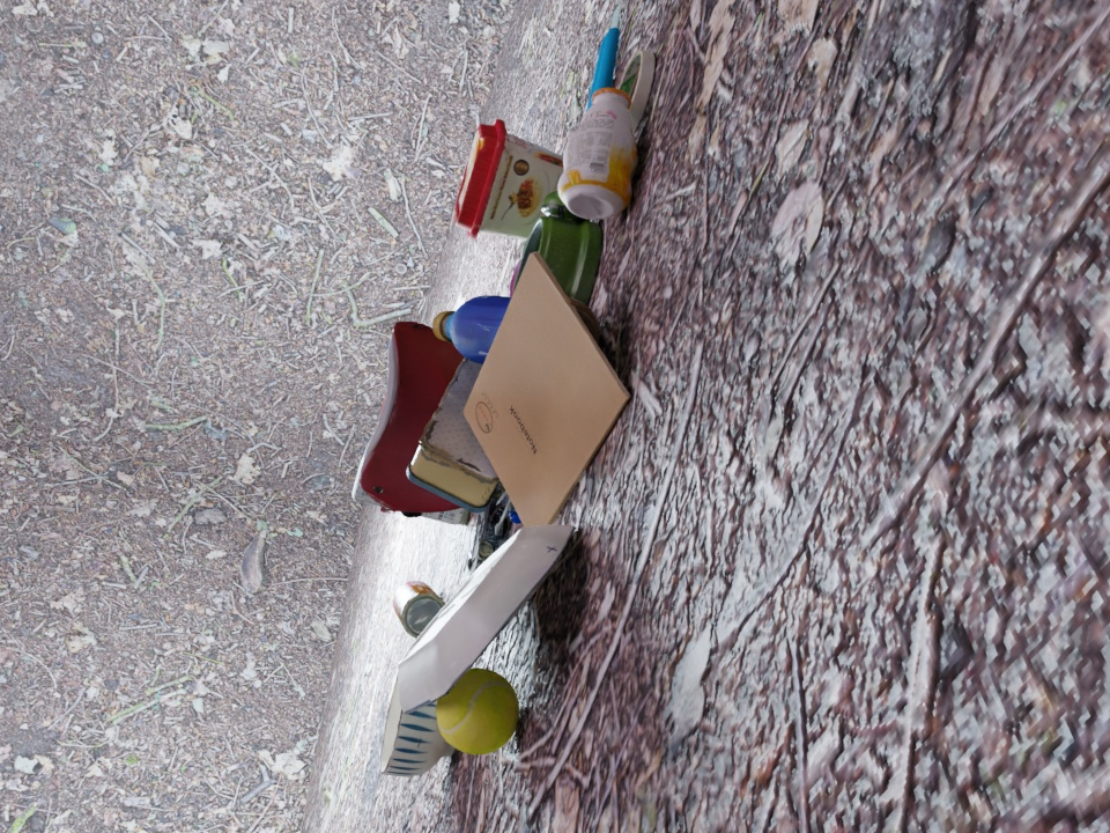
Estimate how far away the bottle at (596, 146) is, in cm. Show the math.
Edges: (610, 87), (591, 221)
Actual size: about 11.5 cm
Apparent size = sqrt((610 - 591)^2 + (221 - 87)^2) = 135 px
Focal length: about 1060 px
Depth = focal length * actual size / apparent size = 1060 * 11.5 / 135 = 90.3 cm
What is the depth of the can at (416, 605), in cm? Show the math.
Edges: (431, 588), (401, 625)
Actual size: about 6.0 cm
Apparent size = sqrt((431 - 401)^2 + (625 - 588)^2) = 48 px
Depth = focal length * actual size / apparent size = 1060 * 6.0 / 48 = 132.5 cm
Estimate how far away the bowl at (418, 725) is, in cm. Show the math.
Edges: (396, 682), (396, 775)
Actual size: about 9.2 cm
Apparent size = 775 - 682 = 93 px
Depth = focal length * actual size / apparent size = 1060 * 9.2 / 93 = 104.9 cm
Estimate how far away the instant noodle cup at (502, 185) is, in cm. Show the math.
Edges: (504, 123), (470, 235)
Actual size: about 12.3 cm
Apparent size = sqrt((504 - 470)^2 + (235 - 123)^2) = 117 px
Depth = focal length * actual size / apparent size = 1060 * 12.3 / 117 = 111.4 cm
